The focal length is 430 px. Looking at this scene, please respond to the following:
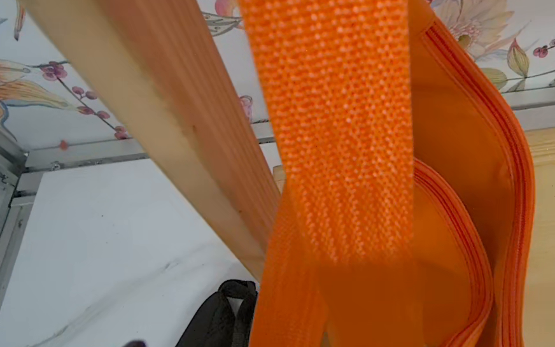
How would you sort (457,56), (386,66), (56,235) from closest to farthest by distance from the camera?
(386,66), (457,56), (56,235)

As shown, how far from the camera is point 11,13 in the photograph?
423mm

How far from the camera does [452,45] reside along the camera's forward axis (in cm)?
20.6

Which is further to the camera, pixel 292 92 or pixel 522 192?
pixel 522 192

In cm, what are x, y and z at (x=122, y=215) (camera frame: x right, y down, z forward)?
(-15.7, 3.8, 50.9)

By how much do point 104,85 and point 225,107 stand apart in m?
0.041

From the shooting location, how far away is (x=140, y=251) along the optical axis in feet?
1.594

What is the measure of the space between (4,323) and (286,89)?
1.646 feet

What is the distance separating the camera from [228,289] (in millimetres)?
425

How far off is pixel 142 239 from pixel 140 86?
401 mm

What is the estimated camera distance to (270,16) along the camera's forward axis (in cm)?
6.0

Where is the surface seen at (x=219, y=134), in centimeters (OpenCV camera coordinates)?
(-1.7, -1.2, 14.1)

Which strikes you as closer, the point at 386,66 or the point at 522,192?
the point at 386,66

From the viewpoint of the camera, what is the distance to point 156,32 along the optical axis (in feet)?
0.349

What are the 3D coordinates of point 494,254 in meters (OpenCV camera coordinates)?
(0.128, 0.045, 0.238)

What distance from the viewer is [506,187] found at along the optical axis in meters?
0.232

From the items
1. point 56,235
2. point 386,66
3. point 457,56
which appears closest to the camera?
point 386,66

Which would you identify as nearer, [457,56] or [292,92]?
[292,92]

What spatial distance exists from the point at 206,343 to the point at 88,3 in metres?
0.345

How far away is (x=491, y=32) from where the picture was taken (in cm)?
42.2

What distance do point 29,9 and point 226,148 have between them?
0.067m

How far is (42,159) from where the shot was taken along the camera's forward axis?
23.08 inches

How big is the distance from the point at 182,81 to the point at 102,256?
1.354 ft
